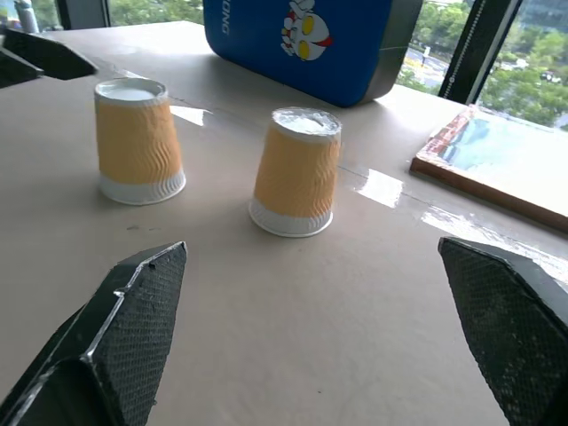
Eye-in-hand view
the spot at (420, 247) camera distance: 27.9cm.
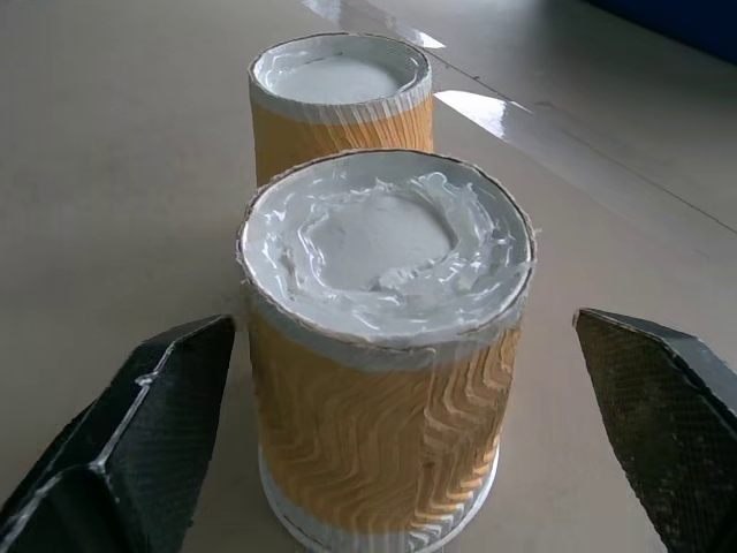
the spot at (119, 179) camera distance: 22.8cm.
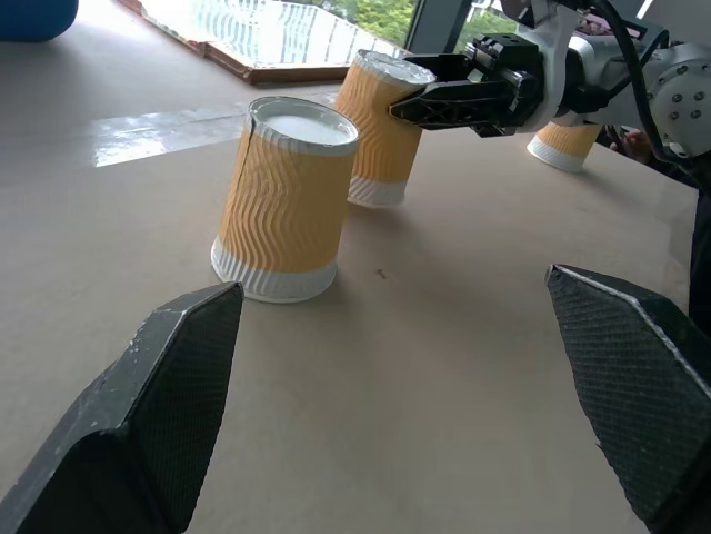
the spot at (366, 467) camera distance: 16.7cm.
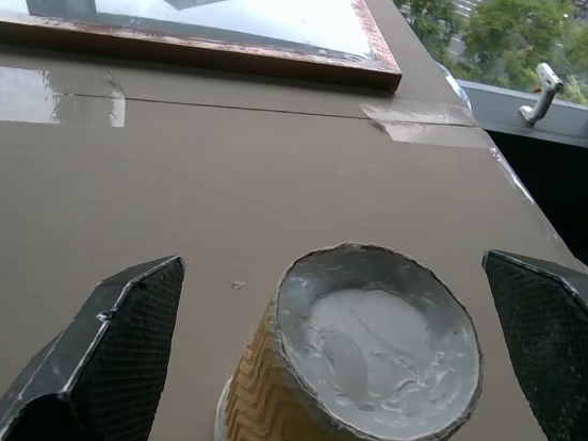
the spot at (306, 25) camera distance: 37.6cm.
